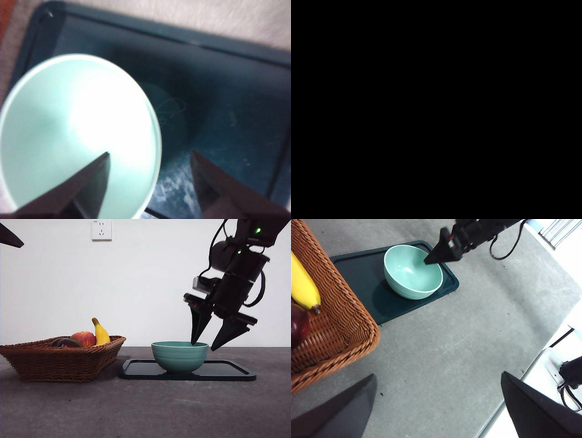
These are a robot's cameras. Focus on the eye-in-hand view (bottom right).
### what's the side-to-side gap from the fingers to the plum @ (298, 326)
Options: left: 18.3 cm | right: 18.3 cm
left: 18.3 cm

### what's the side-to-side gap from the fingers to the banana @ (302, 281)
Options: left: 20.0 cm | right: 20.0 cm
left: 20.0 cm

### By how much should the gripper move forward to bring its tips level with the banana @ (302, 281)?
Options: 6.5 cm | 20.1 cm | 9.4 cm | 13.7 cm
20.1 cm

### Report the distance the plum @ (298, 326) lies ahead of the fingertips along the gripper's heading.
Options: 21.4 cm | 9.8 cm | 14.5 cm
14.5 cm

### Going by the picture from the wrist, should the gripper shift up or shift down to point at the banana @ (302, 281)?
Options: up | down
up

